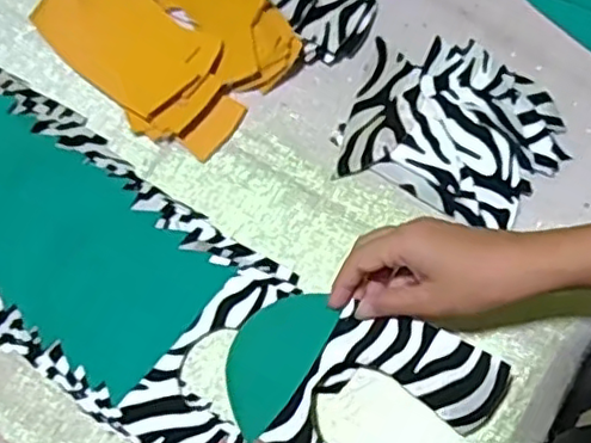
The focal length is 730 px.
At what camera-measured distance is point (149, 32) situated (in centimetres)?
57.5

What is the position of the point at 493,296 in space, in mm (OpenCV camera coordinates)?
(113, 43, 407)

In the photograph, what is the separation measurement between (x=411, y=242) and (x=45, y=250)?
0.889 feet

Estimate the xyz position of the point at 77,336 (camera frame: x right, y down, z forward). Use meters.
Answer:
(-0.151, 0.080, 0.519)

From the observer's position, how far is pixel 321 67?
567mm

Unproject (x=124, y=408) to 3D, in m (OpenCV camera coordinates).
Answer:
(-0.115, 0.127, 0.501)

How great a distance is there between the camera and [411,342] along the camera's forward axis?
1.506 ft

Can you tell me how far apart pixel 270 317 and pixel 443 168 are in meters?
0.162

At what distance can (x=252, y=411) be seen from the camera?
45.4cm

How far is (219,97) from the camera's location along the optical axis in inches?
22.11

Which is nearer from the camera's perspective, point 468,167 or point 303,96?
point 468,167

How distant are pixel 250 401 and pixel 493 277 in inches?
6.72

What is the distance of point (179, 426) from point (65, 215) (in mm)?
175

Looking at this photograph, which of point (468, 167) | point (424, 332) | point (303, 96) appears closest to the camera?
point (424, 332)

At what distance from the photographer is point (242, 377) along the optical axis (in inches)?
18.20

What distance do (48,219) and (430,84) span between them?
294mm

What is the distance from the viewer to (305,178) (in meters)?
0.545

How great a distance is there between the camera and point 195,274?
0.523m

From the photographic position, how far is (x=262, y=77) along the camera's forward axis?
55.2 centimetres

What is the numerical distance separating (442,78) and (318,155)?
0.108 metres

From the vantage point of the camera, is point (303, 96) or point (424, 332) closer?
point (424, 332)

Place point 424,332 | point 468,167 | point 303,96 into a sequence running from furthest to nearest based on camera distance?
point 303,96, point 468,167, point 424,332
